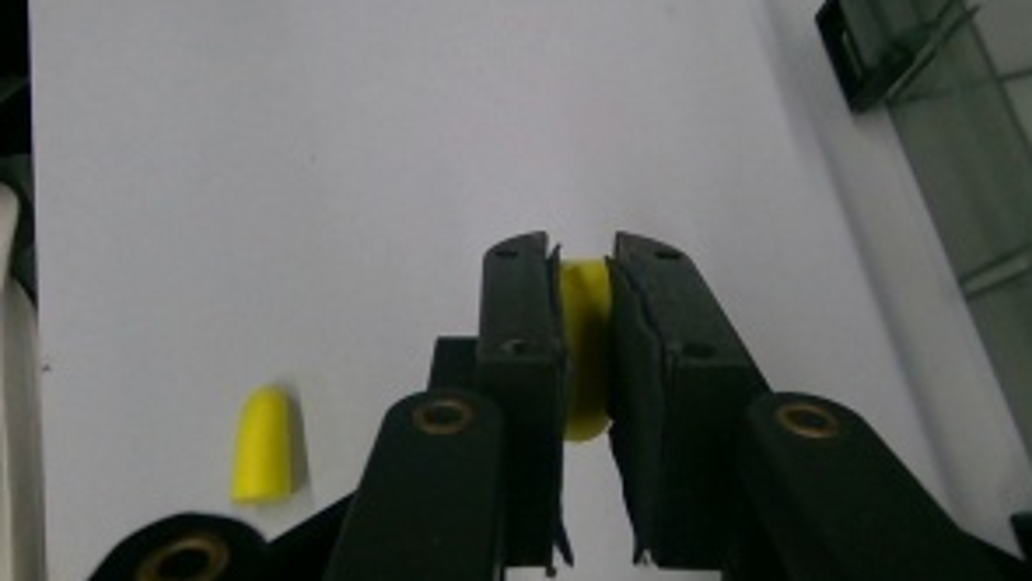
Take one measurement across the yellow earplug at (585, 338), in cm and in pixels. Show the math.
Actual span ≈ 2.2 cm
Edge pixels: (585, 260), (585, 439)
Span in pixels = 439 - 260 = 179 px
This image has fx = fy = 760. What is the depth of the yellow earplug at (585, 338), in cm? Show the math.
Distance from the camera = focal length * actual span / span in pixels = 760 * 2.2 / 179 = 9.3 cm
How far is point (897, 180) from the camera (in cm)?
17.9
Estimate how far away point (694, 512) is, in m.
0.073
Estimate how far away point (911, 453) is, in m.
0.161
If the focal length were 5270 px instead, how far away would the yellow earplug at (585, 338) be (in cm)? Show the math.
Distance from the camera = focal length * actual span / span in pixels = 5270 * 2.2 / 179 = 64.8 cm
